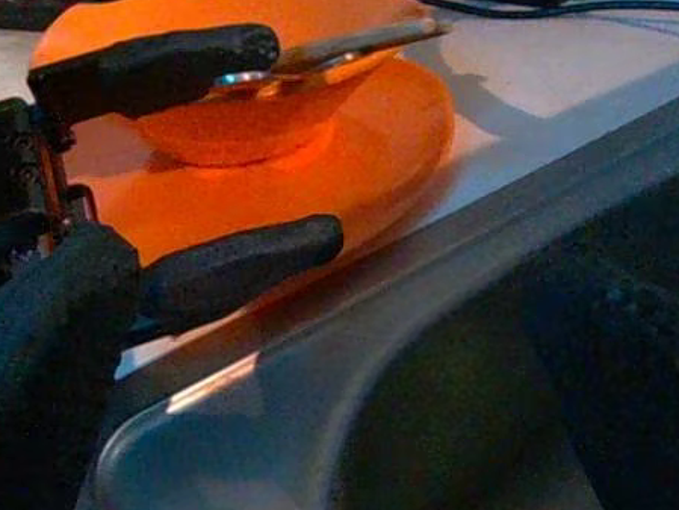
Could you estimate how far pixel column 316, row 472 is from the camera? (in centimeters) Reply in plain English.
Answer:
From where the picture was taken, pixel column 316, row 472 is about 16.9 centimeters away.
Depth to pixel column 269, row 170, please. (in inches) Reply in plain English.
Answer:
Measured from the camera, pixel column 269, row 170 is 10.9 inches away.
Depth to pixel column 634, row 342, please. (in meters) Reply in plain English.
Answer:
Along the camera's viewing axis, pixel column 634, row 342 is 0.077 meters out.
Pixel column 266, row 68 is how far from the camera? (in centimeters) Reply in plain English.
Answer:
Seen from the camera, pixel column 266, row 68 lies at a depth of 19.6 centimeters.
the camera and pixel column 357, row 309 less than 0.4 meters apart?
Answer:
yes
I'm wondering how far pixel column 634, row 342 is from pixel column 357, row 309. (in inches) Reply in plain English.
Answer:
Pixel column 357, row 309 and pixel column 634, row 342 are 5.5 inches apart.
